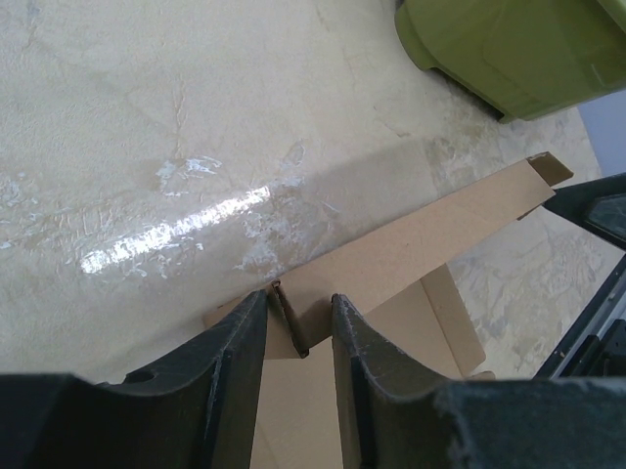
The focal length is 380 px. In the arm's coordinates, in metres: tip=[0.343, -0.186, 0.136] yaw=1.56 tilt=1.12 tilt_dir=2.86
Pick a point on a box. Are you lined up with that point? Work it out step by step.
Box: pixel (392, 271)
Going straight down, the gripper lands at: (298, 300)
Error right in the picture ≈ 0.045 m
Error up in the picture ≈ 0.013 m
Picture right, in the arm's axes = (cos(yaw), sin(yaw)) = (cos(1.56), sin(1.56)) = (0.011, 1.000)
Picture up, in the arm's axes = (-sin(yaw), cos(yaw)) = (-1.000, 0.011)
Move = error right * picture right + error up * picture up = 0.045 * (0.011, 1.000) + 0.013 * (-1.000, 0.011) = (-0.013, 0.045) m
Goal = tip + move = (0.343, -0.186) + (-0.013, 0.045) = (0.330, -0.141) m
Length of the move = sqrt((-0.013)^2 + 0.045^2) = 0.047 m
Lined up (within 0.02 m)? 0.047 >= 0.02, so no
